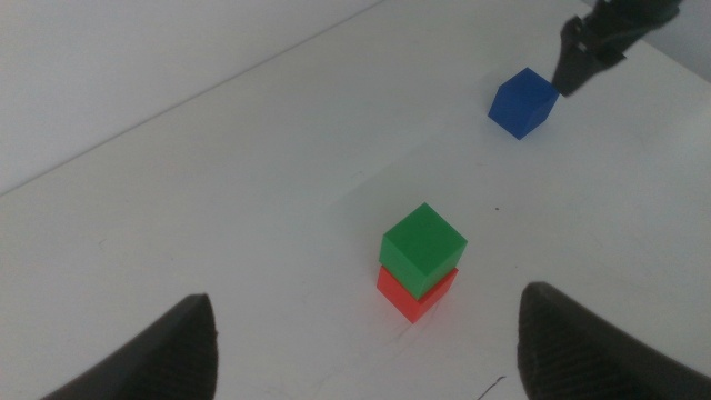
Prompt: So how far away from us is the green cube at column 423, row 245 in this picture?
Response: About 40.3 centimeters

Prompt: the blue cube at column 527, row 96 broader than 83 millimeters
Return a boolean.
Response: False

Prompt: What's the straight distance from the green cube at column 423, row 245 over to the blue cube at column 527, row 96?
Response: About 27.2 centimeters

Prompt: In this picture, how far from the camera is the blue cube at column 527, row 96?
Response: About 57.7 centimeters

